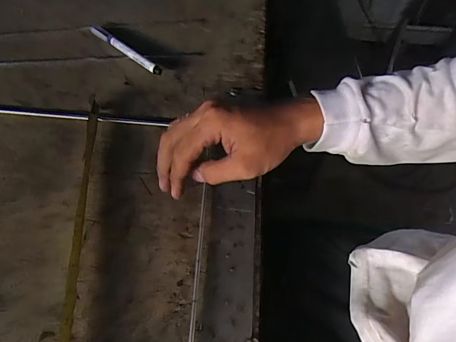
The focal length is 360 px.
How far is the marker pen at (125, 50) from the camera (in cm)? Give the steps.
Edge pixels: (89, 26), (161, 74)
Physical span across the view ≈ 11.4 cm
Span in pixels = √((161 − 89)² + (74 − 26)²) = 87 px
Distance from the camera = focal length × physical span / span in pixels = 360 × 11.4 / 87 = 47.2 cm
